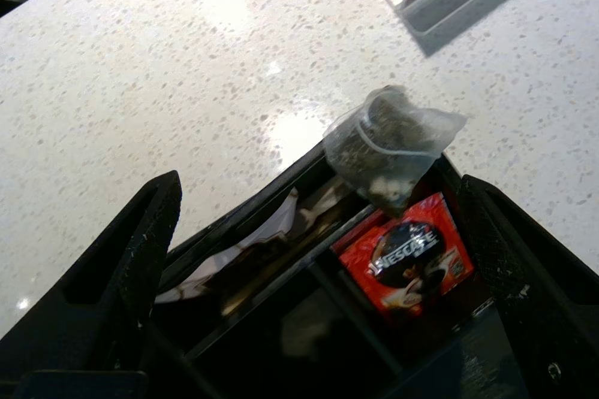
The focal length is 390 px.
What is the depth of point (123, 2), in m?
0.301
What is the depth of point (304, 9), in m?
0.286
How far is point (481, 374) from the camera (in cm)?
26.6
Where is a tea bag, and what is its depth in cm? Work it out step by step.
Location: (393, 143)
Edges: (352, 187), (412, 104)
Apparent size = √((412 − 352)² + (187 − 104)²) = 102 px
Physical size ≈ 4.3 cm
Distance = focal length × physical size ÷ apparent size = 390 × 4.3 ÷ 102 = 16.4 cm
